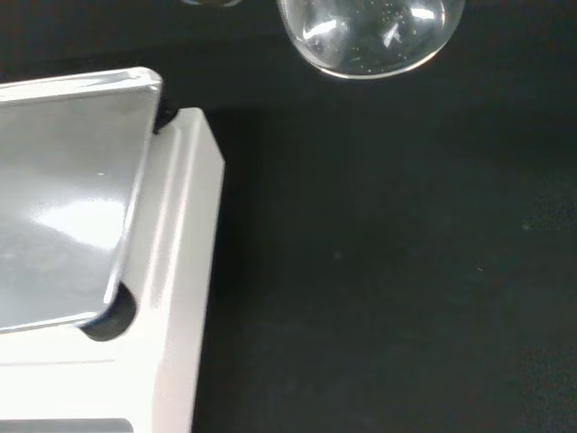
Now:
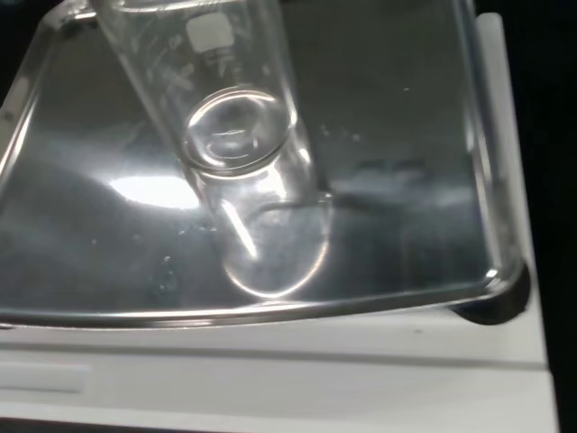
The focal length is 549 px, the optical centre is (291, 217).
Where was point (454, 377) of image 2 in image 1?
[92, 368]
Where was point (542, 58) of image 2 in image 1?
[274, 129]
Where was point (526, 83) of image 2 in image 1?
[257, 150]
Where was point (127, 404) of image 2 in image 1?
out of view
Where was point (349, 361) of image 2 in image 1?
[28, 363]
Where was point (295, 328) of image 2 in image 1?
out of view
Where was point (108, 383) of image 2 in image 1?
out of view
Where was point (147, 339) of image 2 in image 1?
out of view
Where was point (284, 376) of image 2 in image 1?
out of view
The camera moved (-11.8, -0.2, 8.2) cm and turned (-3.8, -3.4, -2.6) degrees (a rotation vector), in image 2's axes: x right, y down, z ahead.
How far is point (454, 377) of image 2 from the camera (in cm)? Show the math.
Match in image 1: (92, 368)
Lens distortion: small
With the camera's turn undone = (92, 368) rotated by (3.8, 3.4, 2.6) degrees = (125, 319)
Disparity in x = 125 - 454 = -329 px
Pixels from centre = 125 - 291 = -166 px
Depth = (focal length * move right - pixels from centre * move ahead) / disparity = (549 * (-11.8) - (-166) * 8.2) / (-329) = (-6478.2 - (-1361.2)) / (-329) = -5117 / (-329) = 15.6 cm
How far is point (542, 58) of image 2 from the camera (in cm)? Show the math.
Match in image 1: (274, 129)
Lens distortion: small
With the camera's turn undone = (274, 129) rotated by (3.8, 3.4, 2.6) degrees = (311, 91)
Disparity in x = 311 - 542 = -231 px
Pixels from centre = 311 - 291 = 20 px
Depth = (focal length * move right - pixels from centre * move ahead) / disparity = (549 * (-11.8) - 20 * 8.2) / (-231) = (-6478.2 - 164) / (-231) = -6642.2 / (-231) = 28.8 cm
